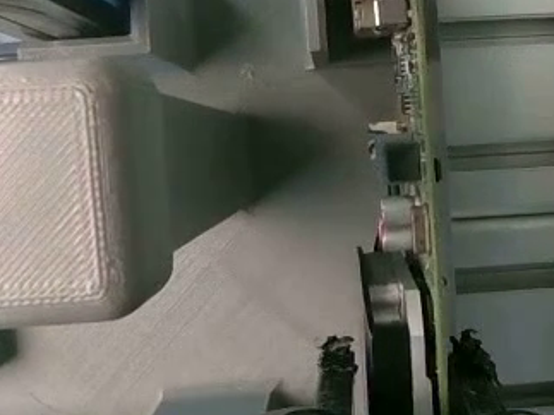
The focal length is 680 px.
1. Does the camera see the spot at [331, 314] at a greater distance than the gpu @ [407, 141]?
Yes
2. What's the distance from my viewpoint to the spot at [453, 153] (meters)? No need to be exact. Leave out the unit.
0.21
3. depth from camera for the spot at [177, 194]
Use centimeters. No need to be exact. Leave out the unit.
10
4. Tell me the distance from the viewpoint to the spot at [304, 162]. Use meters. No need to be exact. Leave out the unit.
0.21
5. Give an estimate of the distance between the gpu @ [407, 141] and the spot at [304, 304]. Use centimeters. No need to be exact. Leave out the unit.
9
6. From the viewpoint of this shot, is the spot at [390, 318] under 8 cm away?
No
